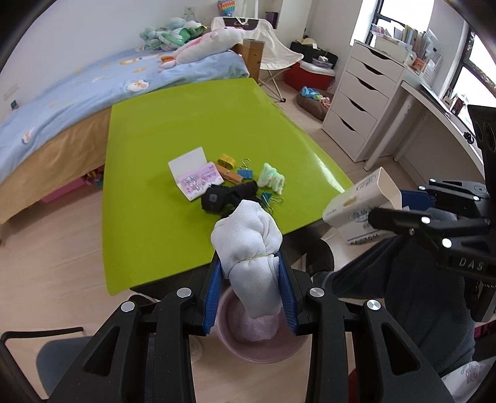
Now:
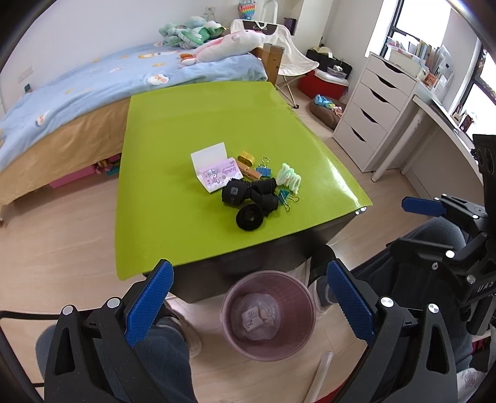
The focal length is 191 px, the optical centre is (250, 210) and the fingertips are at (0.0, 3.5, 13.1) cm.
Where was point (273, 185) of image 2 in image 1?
[254, 188]
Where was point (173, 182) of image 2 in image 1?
[154, 193]
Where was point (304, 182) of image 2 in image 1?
[289, 181]
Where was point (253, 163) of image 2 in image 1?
[233, 165]
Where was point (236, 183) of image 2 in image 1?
[214, 190]
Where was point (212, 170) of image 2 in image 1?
[191, 177]
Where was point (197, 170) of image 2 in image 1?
[176, 178]
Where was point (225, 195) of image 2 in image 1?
[204, 203]
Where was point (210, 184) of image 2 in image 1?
[190, 192]
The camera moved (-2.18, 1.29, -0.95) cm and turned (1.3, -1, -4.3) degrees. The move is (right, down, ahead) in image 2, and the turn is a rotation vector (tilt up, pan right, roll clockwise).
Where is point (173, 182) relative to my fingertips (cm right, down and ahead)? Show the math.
In image 1: (154, 193)
Lens distortion: too large to triangulate
Depth by eye ≈ 29.3 cm
Right of the camera ≈ -12.6 cm
Down from the camera ≈ -4.6 cm
From the fingertips = (right, down, depth) − fingertips = (-12.6, -4.6, 29.3) − (0.0, 3.5, 13.1) = (-12.6, -8.1, 16.2) cm
Between the fingers? no
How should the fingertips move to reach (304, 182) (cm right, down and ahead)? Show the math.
In image 1: (289, 181)
Lens distortion: too large to triangulate
Depth by eye ≈ 33.6 cm
Right of the camera ≈ 9.9 cm
Down from the camera ≈ -5.0 cm
From the fingertips = (right, down, depth) − fingertips = (9.9, -5.0, 33.6) − (0.0, 3.5, 13.1) = (9.9, -8.5, 20.5) cm
Between the fingers? no
